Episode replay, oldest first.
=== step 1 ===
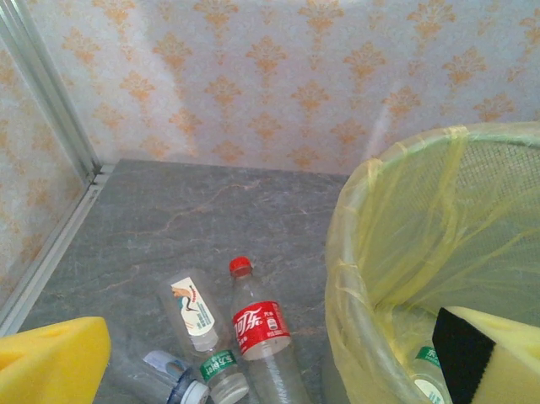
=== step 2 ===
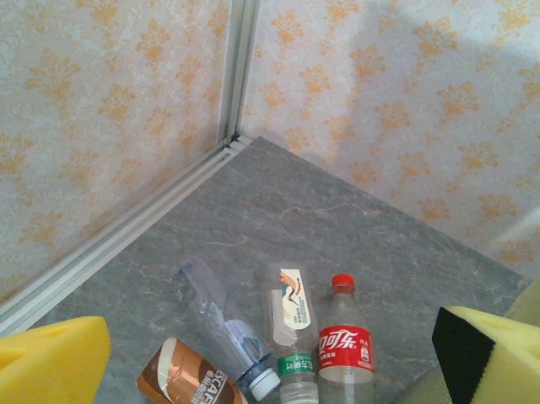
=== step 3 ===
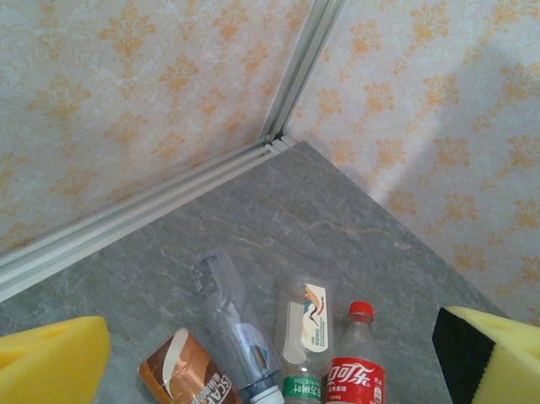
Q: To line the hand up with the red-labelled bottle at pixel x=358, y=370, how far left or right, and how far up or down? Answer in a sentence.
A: To aim the arm at the red-labelled bottle at pixel x=358, y=370, jog it 3.8 inches right and 9.5 inches down.
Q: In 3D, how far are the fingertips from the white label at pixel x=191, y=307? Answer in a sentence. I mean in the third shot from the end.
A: The gap from the gripper tips to the white label at pixel x=191, y=307 is around 13.0 inches.
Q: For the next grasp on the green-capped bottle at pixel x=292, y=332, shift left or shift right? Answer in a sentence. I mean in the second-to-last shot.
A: To grasp the green-capped bottle at pixel x=292, y=332, the jaws have to slide right.
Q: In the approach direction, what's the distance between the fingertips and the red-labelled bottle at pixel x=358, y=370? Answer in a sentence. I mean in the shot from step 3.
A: The fingertips would come level with the red-labelled bottle at pixel x=358, y=370 after a forward move of 6.7 inches.
